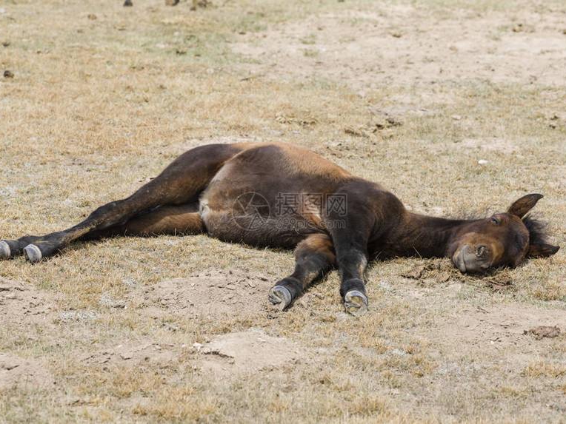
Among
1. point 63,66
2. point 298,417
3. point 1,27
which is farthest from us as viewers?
point 1,27

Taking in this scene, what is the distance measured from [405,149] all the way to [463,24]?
1427 cm

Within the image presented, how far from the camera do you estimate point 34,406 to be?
7699 mm

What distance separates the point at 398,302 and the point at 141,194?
3220 mm

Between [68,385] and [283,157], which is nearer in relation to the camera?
[68,385]

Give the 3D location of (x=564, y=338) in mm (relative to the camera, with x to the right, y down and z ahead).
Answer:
(2194, 989, 10176)

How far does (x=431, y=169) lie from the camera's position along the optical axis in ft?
60.4

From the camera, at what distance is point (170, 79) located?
25027 mm

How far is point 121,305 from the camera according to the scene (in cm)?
1049

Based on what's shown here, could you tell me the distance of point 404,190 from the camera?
666 inches

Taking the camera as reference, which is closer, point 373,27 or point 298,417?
point 298,417

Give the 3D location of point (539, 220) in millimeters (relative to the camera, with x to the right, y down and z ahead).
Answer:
(2693, 93, 13682)

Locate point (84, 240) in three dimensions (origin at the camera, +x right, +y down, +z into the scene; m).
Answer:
(-1.95, 0.28, 12.78)

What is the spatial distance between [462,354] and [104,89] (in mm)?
14920

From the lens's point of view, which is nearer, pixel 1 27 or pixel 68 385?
pixel 68 385

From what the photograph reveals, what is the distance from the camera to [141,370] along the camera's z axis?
339 inches

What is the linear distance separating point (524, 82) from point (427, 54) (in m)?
3.69

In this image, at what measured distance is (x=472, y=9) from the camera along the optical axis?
35662 millimetres

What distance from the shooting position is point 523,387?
874 cm

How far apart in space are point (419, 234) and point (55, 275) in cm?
366

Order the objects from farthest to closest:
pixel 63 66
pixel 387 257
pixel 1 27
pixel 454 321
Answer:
1. pixel 1 27
2. pixel 63 66
3. pixel 387 257
4. pixel 454 321

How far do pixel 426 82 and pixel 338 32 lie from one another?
6.40m

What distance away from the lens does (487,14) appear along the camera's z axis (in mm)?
35066
